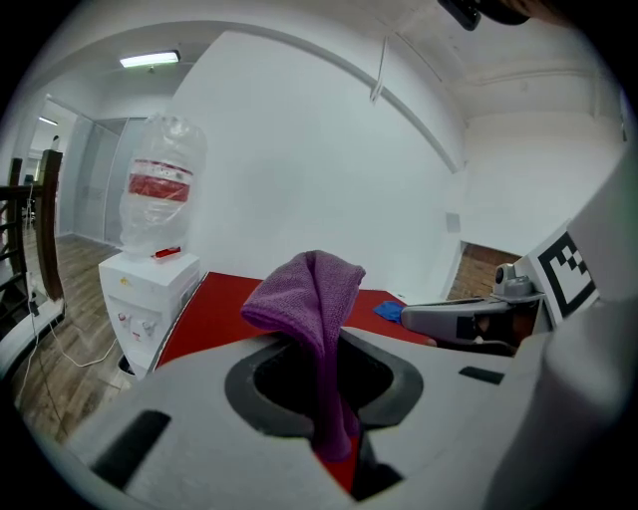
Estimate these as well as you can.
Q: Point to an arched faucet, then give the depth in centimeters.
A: The camera can't see the arched faucet from here.
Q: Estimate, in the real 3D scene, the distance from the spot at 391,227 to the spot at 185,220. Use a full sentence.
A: Between the spot at 391,227 and the spot at 185,220, the distance is 114.1cm.
